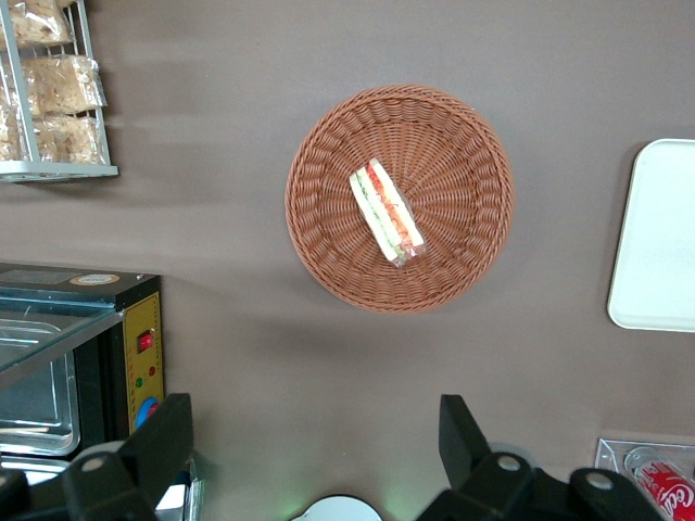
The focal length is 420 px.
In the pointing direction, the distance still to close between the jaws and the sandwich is 14 inches.
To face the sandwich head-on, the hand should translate 2 inches right and 2 inches up.
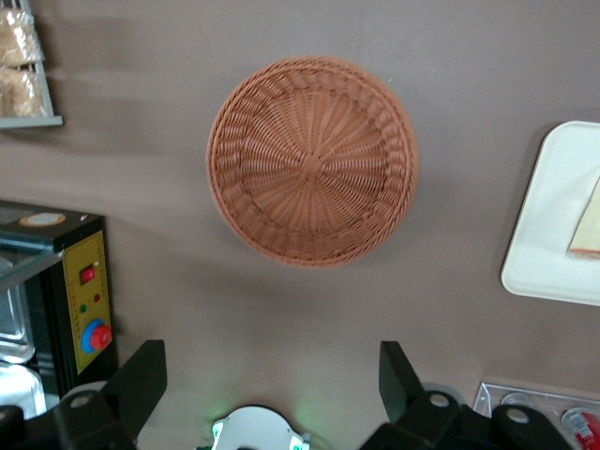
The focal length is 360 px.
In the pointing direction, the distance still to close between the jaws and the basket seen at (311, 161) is 16 inches.
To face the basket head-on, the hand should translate 1 inch right and 4 inches up.
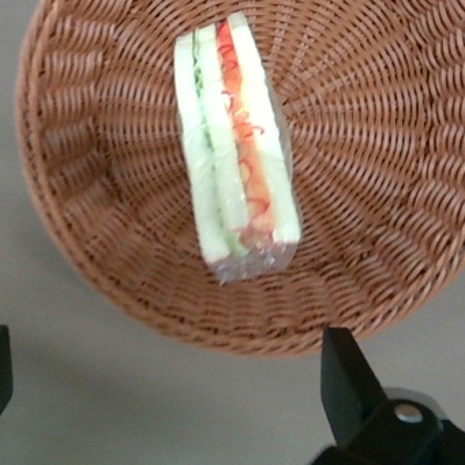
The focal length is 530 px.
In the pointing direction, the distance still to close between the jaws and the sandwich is 4 inches.
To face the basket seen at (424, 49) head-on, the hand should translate 6 inches right and 4 inches up.
